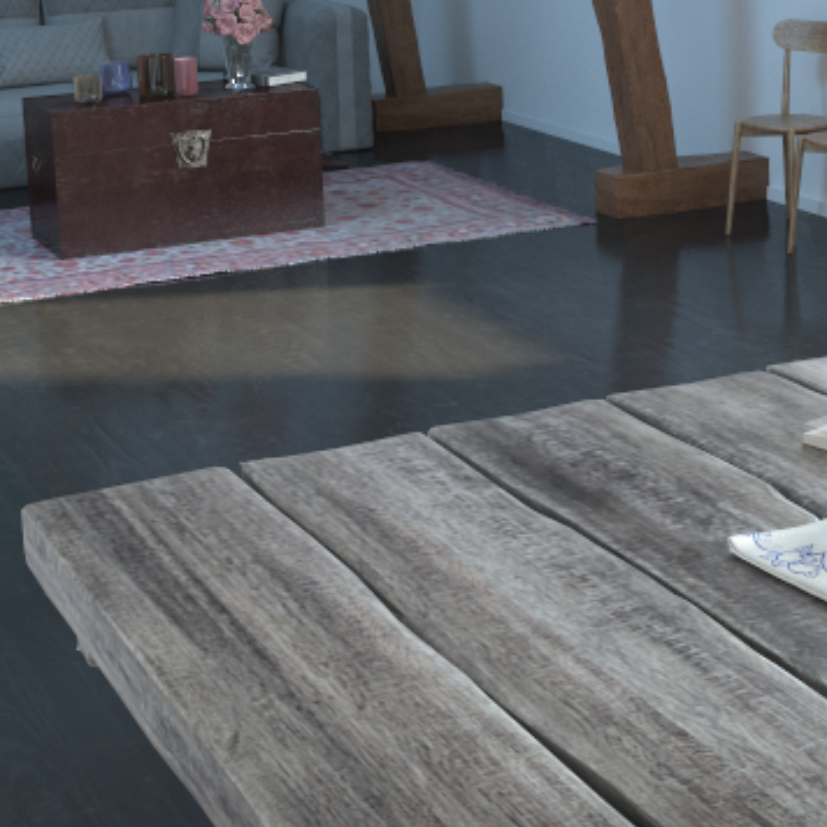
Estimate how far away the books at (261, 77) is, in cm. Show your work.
Opposite edges: (226, 82), (306, 72)
Actual size ~ 28.8 cm
Apparent size = sqrt((306 - 226)**2 + (82 - 72)**2) = 81 px
Focal length ~ 2060 px
Distance from the camera = focal length * actual size / apparent size = 2060 * 28.8 / 81 = 732.4 cm
